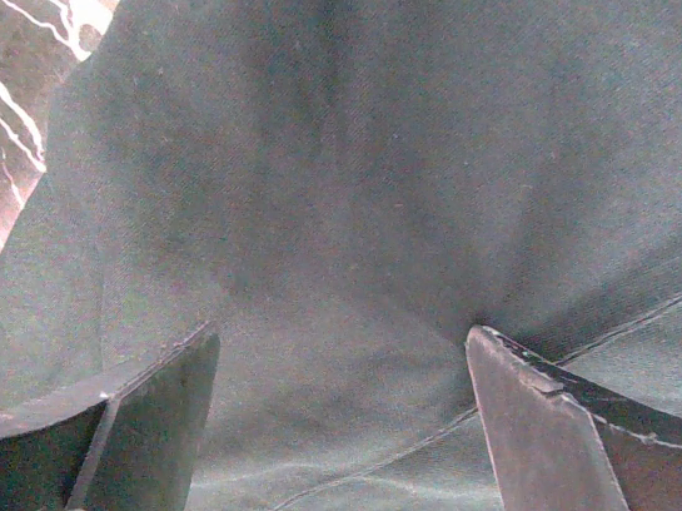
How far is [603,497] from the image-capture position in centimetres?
7.1

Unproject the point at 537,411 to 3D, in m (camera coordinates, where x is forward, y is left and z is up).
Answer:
(0.097, -0.040, -0.032)

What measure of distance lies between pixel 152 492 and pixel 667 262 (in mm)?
127

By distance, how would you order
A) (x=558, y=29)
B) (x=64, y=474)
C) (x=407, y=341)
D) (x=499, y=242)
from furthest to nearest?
(x=407, y=341) → (x=499, y=242) → (x=558, y=29) → (x=64, y=474)

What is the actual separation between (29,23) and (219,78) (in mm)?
71

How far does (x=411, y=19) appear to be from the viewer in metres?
0.111

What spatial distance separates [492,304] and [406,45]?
70mm

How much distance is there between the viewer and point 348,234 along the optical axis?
14.0 centimetres

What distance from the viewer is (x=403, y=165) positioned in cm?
12.6

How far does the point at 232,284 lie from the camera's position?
0.164 meters

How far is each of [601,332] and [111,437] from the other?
0.116 metres

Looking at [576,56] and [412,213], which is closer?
[576,56]

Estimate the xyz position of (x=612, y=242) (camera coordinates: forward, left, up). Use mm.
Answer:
(115, -65, 3)

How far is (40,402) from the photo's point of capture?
8.7 cm

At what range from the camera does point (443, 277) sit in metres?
0.135

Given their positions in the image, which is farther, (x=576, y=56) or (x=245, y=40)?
(x=245, y=40)

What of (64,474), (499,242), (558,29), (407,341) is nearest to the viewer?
(64,474)

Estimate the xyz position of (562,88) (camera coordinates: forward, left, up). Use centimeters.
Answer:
(10.7, -4.9, 3.7)

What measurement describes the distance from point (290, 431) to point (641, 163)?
0.141 m

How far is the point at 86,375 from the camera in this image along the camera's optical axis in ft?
0.734

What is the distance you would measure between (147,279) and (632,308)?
0.507 feet

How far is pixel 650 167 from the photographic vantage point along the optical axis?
0.351ft

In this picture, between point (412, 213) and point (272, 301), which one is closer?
point (412, 213)
